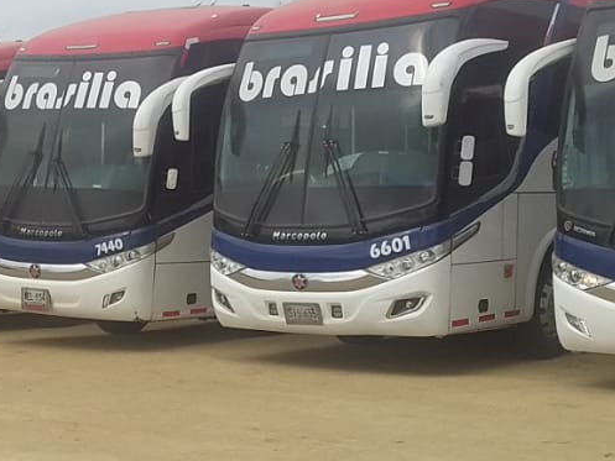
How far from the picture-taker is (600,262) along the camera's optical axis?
9.51 metres

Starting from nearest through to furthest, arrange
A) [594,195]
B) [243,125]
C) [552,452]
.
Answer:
1. [552,452]
2. [594,195]
3. [243,125]

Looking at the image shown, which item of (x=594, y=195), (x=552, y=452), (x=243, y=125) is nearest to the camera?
(x=552, y=452)

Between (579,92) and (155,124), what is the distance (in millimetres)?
3835

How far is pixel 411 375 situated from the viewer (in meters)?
11.0

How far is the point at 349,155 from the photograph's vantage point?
1076cm

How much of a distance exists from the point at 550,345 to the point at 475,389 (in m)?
1.85

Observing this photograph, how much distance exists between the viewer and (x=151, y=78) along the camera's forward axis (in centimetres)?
1238

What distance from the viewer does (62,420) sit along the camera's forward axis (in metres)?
8.82

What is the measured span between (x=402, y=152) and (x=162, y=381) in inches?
101

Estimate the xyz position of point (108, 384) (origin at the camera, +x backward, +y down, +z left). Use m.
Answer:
(-10.46, 1.20, 1.53)

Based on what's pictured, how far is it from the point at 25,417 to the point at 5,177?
14.4 ft

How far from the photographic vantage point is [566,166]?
983 centimetres

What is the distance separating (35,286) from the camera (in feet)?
40.6

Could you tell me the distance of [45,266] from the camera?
12358 mm

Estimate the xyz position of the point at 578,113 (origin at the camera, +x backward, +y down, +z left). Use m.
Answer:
(-9.82, -0.82, -1.88)

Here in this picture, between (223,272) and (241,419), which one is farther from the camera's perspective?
(223,272)

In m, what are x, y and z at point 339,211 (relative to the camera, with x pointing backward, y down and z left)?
(-10.68, -0.14, -0.24)

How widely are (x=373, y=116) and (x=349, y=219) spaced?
32.2 inches

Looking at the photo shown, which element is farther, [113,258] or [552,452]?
[113,258]

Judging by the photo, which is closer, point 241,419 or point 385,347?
point 241,419

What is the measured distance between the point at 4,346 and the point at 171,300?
78.0 inches

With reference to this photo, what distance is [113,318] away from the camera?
39.9 feet
